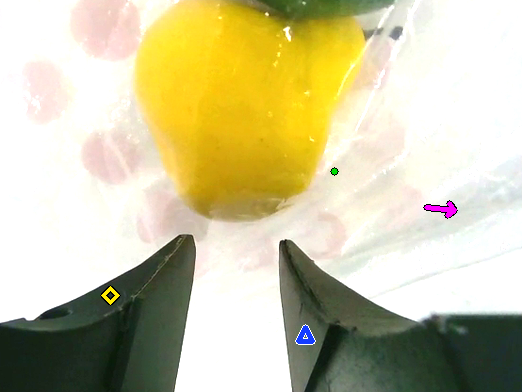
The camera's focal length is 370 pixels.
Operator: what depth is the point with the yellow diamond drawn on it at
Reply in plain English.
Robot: Somewhere near 8.5 centimetres.
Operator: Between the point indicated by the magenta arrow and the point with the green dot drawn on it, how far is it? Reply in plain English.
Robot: 8.0 centimetres or so.
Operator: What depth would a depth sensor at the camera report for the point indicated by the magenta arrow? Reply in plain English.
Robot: 21.6 centimetres from the camera.
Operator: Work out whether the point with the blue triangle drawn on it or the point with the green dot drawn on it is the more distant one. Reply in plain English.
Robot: The point with the green dot drawn on it, it's more distant.
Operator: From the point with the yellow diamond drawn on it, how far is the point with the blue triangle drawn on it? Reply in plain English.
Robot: It comes to 4.6 centimetres.
